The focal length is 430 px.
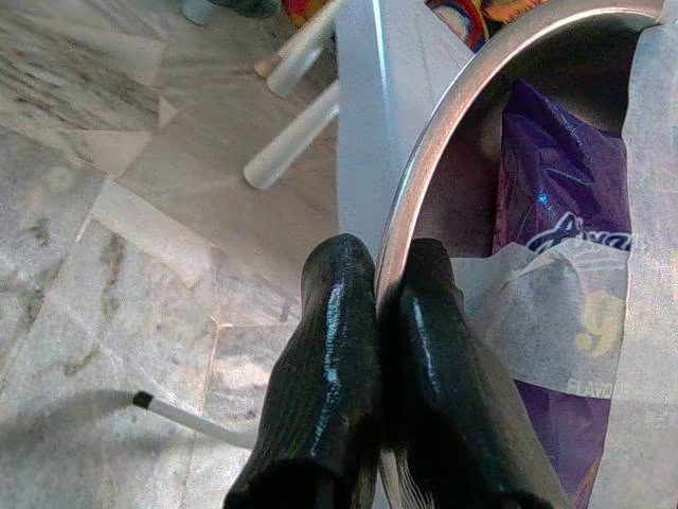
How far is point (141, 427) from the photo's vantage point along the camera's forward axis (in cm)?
73.3

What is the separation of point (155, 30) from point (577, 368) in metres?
1.379

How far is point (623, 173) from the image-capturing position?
115 millimetres

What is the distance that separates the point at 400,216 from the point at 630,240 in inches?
2.79

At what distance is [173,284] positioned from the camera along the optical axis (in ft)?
2.911

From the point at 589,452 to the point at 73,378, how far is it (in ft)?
2.595

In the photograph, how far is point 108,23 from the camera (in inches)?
43.12

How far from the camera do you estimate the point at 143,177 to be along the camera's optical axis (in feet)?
3.136

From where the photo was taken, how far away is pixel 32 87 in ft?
2.936

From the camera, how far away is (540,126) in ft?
0.387

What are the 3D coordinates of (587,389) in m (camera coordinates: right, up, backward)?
(0.062, -0.035, -0.106)

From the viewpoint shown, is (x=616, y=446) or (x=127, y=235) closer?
(x=616, y=446)

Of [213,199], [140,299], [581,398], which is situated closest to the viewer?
[581,398]

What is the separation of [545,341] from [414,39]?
21.1 centimetres

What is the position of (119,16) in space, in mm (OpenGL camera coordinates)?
(-575, 615, -1130)

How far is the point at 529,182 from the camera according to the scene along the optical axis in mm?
116

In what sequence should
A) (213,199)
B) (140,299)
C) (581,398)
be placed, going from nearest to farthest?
(581,398)
(140,299)
(213,199)

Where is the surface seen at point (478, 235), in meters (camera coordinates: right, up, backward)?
(0.040, 0.004, -0.123)

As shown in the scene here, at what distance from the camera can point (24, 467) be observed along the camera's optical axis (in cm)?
62.2

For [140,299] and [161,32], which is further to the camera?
[161,32]

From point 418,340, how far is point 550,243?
64mm

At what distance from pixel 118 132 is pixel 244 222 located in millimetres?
344
